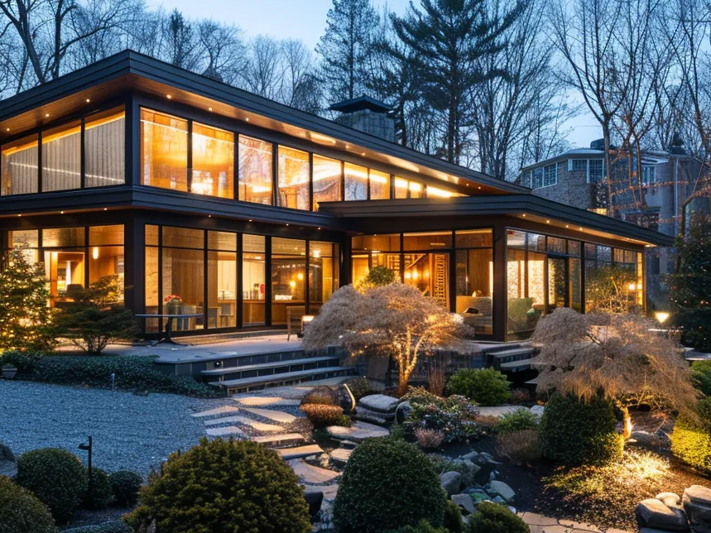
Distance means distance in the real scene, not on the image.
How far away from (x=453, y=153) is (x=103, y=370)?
70.2ft

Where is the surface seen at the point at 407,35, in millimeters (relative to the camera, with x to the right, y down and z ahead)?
(2087, -9546, 27788)

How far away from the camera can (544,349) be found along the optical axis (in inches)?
328

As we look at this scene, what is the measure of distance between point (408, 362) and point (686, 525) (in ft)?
15.8

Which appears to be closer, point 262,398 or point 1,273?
point 262,398

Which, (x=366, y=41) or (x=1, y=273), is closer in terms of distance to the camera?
(x=1, y=273)

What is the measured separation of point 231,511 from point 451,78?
26.6 meters

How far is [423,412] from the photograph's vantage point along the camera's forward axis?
8738 mm

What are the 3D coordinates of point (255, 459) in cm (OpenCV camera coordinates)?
(-47, 90, 300)

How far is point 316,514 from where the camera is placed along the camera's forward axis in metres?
4.75

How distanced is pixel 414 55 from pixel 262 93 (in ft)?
26.6

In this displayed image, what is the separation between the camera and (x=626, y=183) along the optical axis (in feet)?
92.7

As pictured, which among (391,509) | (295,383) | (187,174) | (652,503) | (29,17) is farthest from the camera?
(29,17)

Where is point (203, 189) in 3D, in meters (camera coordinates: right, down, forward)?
(-3.37, -1.71, 14.33)

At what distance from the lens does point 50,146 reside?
47.0ft

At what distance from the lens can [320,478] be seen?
6.15 metres

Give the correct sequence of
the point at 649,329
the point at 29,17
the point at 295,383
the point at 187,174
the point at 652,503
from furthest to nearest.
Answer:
the point at 29,17 > the point at 187,174 > the point at 295,383 > the point at 649,329 > the point at 652,503

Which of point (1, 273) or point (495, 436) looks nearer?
point (495, 436)

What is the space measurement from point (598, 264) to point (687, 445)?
13893 millimetres

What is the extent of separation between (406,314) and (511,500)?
376cm

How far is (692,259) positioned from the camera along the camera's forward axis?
18.9 meters

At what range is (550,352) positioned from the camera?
8185 millimetres

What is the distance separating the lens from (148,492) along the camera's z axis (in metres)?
2.89
